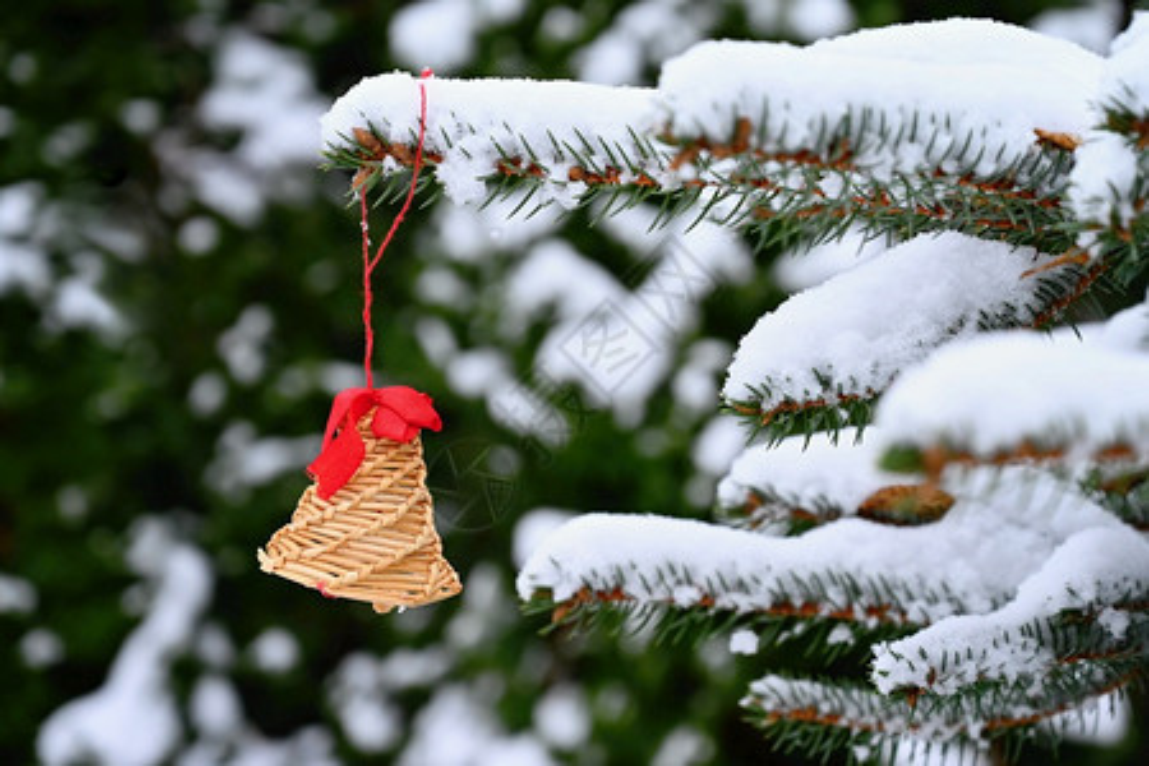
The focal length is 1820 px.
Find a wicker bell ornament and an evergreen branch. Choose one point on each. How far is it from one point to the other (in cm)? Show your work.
Wicker bell ornament: at (368, 509), depth: about 62.3 cm
Evergreen branch: at (767, 190), depth: about 49.4 cm
Gap in the image plane: about 15.6 cm
Depth gap = 62.3 - 49.4 = 12.9 cm
Distance = sqrt(gap in the image plane^2 + depth gap^2) = sqrt(15.6^2 + 12.9^2) = 20.2 cm
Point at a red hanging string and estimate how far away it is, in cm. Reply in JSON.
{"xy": [391, 233], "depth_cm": 60.1}
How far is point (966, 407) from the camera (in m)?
0.383
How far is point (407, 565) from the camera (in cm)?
62.2
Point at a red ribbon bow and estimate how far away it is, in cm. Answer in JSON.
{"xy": [384, 425], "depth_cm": 62.5}
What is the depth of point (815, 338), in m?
0.523
